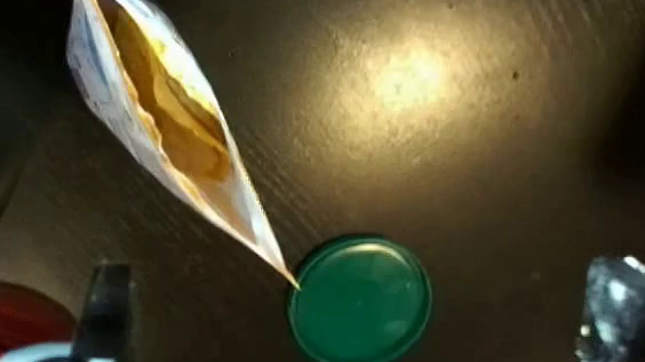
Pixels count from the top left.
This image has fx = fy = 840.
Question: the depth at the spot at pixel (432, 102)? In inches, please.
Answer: about 19.2 inches

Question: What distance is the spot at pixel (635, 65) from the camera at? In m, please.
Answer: about 0.512 meters

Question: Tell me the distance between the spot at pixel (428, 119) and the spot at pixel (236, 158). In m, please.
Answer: about 0.230 meters

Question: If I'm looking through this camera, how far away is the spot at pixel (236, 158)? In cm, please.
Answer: about 27.9 centimeters

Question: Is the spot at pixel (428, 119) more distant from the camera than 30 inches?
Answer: no

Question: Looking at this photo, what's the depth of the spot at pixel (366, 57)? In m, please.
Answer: about 0.470 meters

